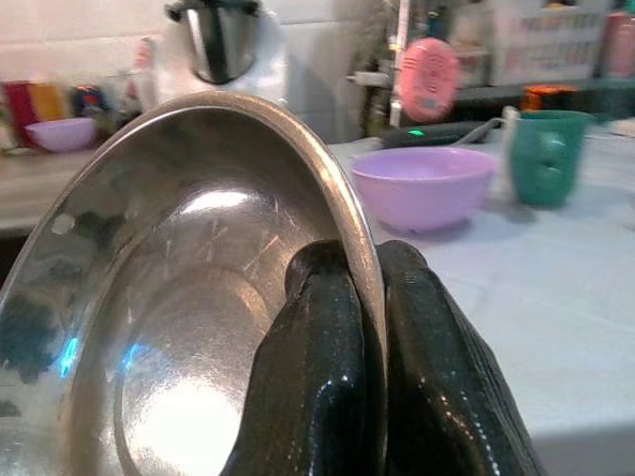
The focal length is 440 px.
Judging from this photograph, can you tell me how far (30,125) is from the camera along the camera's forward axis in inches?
37.90

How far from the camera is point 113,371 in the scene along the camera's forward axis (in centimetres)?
16.2

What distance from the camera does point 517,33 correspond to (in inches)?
33.60

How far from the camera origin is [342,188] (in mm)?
84

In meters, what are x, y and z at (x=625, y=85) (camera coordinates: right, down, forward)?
(0.600, -0.298, 0.850)

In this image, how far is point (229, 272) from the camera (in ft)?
0.476

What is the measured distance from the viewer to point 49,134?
0.939 m

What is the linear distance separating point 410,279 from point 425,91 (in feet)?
2.663

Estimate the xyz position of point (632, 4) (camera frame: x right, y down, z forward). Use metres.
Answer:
(0.596, -0.442, 0.831)

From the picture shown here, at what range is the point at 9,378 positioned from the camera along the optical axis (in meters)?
0.153

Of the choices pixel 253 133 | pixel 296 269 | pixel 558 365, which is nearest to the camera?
pixel 296 269

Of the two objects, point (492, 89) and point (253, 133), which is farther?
point (492, 89)

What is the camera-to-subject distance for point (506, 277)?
1.102 feet

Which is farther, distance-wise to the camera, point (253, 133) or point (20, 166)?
point (20, 166)

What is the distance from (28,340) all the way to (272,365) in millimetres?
139

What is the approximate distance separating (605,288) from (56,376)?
13.33 inches

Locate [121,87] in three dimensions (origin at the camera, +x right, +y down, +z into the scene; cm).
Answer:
(-48.6, -37.5, 107.4)

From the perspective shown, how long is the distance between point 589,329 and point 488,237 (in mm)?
146

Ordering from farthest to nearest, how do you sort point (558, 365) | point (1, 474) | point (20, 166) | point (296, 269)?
1. point (20, 166)
2. point (558, 365)
3. point (1, 474)
4. point (296, 269)

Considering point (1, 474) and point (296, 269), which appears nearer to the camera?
point (296, 269)

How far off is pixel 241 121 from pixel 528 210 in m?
0.425

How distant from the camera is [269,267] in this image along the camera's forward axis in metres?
0.134

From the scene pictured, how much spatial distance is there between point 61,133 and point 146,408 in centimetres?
98.7
